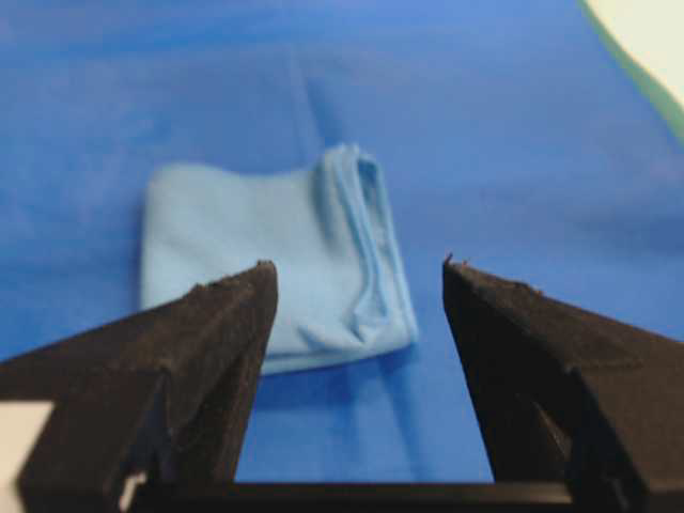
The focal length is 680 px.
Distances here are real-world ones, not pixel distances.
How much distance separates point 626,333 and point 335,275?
302 mm

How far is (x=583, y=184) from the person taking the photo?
0.445 meters

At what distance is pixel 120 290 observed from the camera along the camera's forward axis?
396 millimetres

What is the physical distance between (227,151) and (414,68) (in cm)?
15.8

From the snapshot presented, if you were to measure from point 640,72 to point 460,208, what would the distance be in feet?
0.668

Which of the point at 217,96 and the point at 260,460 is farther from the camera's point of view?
the point at 217,96

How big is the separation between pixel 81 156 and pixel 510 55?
325 millimetres

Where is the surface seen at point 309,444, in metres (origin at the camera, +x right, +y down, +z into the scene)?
(-0.010, 0.096, 0.340)

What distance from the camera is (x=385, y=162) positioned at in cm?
45.5

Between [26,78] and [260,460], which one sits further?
[26,78]

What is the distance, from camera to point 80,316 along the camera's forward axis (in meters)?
0.385

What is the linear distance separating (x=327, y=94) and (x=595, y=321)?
417mm

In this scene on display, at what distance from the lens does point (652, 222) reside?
425 millimetres

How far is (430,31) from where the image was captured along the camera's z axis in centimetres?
53.8

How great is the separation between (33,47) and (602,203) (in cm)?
43.8

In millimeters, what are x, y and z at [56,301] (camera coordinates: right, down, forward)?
(-158, 29, 391)

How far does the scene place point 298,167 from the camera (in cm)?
45.3

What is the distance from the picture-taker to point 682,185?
0.444 meters

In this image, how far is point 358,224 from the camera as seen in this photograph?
1.345ft

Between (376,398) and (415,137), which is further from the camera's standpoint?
(415,137)

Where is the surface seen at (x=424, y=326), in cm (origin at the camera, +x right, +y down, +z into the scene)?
(5.3, 4.2, 38.1)
